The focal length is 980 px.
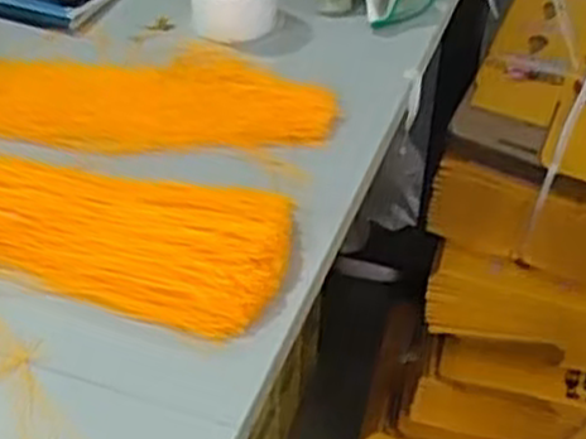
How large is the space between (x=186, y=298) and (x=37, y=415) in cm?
12.5

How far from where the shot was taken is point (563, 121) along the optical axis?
1255mm

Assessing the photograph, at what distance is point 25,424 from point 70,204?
0.177 m

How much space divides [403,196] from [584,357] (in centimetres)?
42.1

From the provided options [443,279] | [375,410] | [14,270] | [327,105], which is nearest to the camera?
[14,270]

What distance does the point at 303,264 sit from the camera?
2.296 ft

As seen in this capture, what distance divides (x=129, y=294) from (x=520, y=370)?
0.747m

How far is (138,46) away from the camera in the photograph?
3.045 feet

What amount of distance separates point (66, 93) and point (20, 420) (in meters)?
0.341

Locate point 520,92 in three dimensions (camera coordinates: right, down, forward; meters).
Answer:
(0.288, -0.161, 1.276)

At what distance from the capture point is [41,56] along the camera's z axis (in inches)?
35.44

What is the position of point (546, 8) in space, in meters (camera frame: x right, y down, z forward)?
(0.346, -0.291, 1.384)

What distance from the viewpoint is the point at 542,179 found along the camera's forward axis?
3.903ft

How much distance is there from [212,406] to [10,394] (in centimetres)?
12.9

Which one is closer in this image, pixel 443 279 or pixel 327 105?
pixel 327 105

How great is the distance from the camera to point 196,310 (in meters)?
0.651

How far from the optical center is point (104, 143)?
0.811m

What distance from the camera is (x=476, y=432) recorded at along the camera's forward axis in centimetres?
133.6

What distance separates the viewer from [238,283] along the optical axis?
2.165ft

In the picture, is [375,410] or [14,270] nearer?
[14,270]

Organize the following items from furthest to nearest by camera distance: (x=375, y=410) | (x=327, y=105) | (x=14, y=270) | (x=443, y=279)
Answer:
(x=375, y=410) > (x=443, y=279) > (x=327, y=105) > (x=14, y=270)

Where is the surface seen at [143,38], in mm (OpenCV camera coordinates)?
(-145, -174, 938)

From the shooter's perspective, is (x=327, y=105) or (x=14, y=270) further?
(x=327, y=105)
